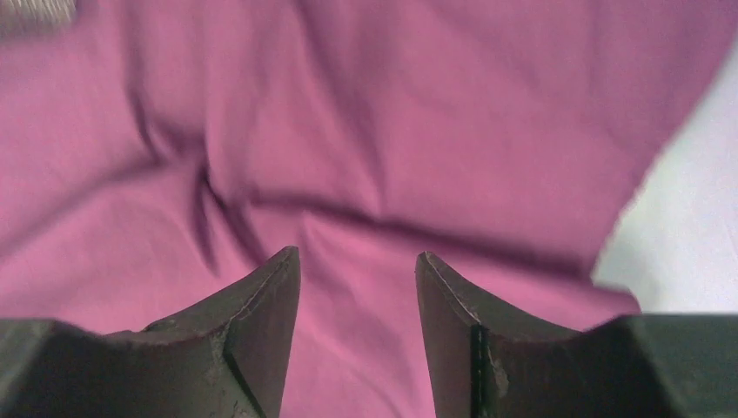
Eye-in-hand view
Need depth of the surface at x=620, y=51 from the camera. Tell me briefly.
The surface at x=620, y=51 is at a depth of 21.9 cm.
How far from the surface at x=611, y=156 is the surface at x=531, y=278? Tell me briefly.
The surface at x=611, y=156 lies at a distance from the surface at x=531, y=278 of about 10.5 cm.
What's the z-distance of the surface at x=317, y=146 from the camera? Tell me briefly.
The depth of the surface at x=317, y=146 is 24.8 cm.
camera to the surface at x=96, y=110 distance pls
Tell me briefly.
Relative to the camera, the surface at x=96, y=110 sits at a depth of 23.7 cm.
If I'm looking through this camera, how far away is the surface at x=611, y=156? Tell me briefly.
The depth of the surface at x=611, y=156 is 24.6 cm.
